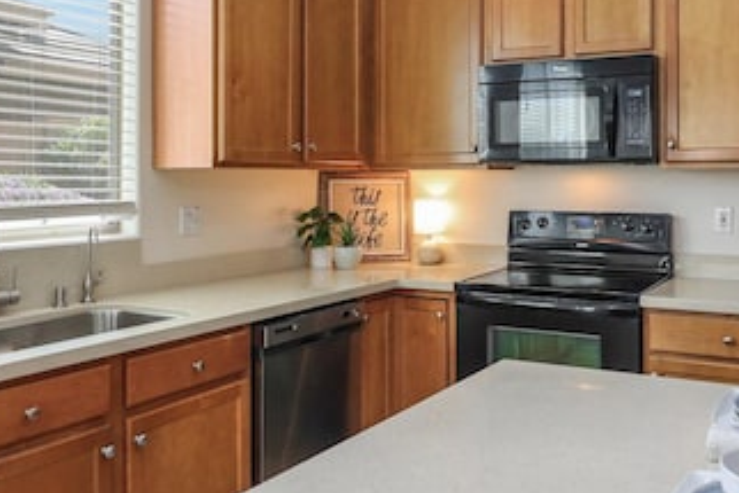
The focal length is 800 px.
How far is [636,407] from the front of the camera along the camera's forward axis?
4.73 feet

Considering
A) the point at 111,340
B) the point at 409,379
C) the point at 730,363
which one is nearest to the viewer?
the point at 111,340

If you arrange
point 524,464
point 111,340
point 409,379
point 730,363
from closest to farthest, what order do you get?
1. point 524,464
2. point 111,340
3. point 730,363
4. point 409,379

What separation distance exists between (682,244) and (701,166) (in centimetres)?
44

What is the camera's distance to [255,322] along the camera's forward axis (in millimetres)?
2575

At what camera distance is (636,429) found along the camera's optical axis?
1.32m

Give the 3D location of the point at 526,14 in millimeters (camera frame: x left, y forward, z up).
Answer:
(-641, 3149, 942)

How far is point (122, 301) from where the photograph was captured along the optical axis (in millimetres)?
2747

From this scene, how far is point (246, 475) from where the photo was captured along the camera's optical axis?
260 cm

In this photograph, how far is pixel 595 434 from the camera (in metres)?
1.30

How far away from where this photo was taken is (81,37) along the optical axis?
270 cm

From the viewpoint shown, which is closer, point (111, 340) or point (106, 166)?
point (111, 340)

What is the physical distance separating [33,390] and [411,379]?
5.09 feet

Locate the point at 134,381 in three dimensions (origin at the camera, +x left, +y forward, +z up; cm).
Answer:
(61, 221, -35)

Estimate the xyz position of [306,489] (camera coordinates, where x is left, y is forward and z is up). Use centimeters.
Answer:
(8, 113, -33)

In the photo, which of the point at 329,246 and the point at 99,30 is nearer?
the point at 99,30

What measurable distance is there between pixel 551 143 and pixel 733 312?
956 millimetres

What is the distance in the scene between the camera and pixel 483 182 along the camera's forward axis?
367cm

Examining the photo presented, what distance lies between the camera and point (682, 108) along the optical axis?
283 cm

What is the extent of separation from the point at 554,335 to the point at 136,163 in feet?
5.18

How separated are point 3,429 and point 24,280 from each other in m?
0.71

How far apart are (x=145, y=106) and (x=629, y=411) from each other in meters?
2.06

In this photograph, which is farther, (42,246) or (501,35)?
(501,35)
